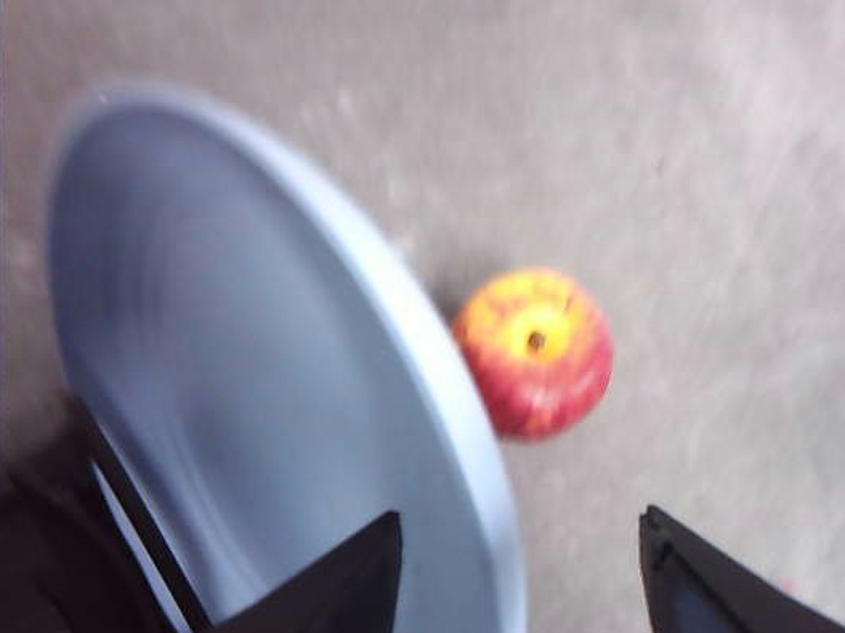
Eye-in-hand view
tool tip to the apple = 18 centimetres
